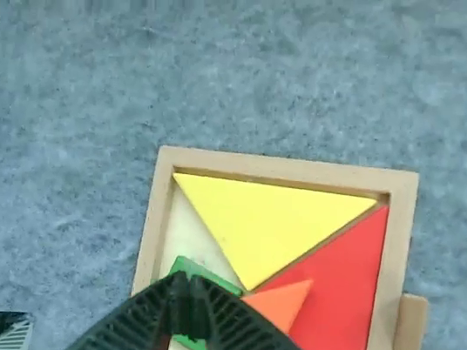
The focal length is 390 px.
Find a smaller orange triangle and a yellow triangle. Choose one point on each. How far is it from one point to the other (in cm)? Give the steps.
Smaller orange triangle: at (279, 304), depth: about 16.9 cm
Yellow triangle: at (263, 225), depth: about 17.9 cm
Difference in the image plane: about 3.4 cm
Depth difference = 17.9 - 16.9 = 1.0 cm
Total distance = sqrt(difference in the image plane^2 + depth difference^2) = sqrt(3.4^2 + 1.0^2) = 3.5 cm
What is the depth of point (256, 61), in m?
0.198
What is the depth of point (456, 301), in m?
0.160
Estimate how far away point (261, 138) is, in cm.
19.3
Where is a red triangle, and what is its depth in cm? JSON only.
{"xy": [329, 330], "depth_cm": 16.6}
